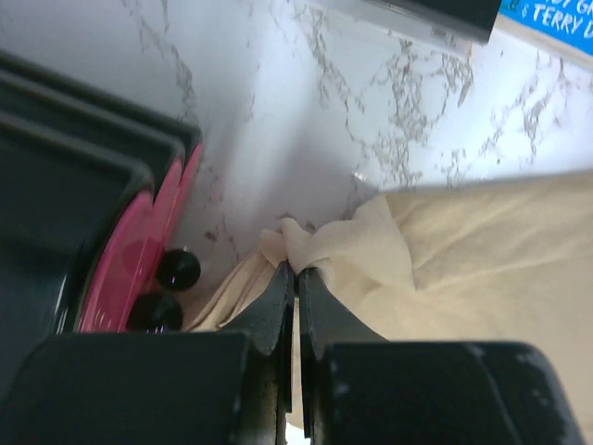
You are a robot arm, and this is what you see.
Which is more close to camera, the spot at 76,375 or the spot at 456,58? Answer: The nearer one is the spot at 76,375.
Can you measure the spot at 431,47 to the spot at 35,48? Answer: roughly 26.2 centimeters
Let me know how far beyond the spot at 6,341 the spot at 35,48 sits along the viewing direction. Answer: 13.4 centimeters behind.
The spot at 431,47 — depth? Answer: It's 25.0 centimeters away.
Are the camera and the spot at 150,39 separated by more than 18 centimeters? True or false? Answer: true
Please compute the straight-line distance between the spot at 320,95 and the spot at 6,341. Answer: Roughly 22.4 centimeters.
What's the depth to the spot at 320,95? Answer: 25.9 centimeters from the camera.
